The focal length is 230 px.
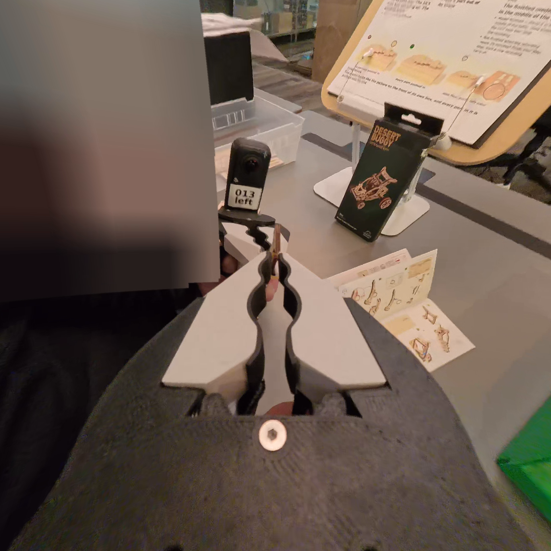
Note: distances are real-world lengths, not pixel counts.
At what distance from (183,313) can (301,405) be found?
0.248m

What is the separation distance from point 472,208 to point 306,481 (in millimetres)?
662

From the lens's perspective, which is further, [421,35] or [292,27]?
[292,27]

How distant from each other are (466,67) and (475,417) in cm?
47.2

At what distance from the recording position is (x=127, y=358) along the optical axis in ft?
1.123

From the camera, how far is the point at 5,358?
0.193 meters

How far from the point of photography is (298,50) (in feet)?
13.207

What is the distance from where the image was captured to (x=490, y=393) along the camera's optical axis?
11.43 inches

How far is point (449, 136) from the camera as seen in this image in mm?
331

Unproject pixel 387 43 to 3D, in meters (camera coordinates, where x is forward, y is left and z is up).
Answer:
(0.394, -0.191, 0.395)

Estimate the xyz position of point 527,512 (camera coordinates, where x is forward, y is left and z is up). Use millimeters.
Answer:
(227, -247, -233)

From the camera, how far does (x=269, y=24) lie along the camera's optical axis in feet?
13.682

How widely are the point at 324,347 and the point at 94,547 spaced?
0.061 m

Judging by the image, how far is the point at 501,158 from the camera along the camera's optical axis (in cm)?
155.5

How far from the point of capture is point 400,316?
13.85 inches

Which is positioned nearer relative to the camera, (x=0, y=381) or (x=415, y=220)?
(x=0, y=381)

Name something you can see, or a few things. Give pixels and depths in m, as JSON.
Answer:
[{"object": "grey table", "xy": [447, 226], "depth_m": 0.474}]

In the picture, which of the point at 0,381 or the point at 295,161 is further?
the point at 295,161
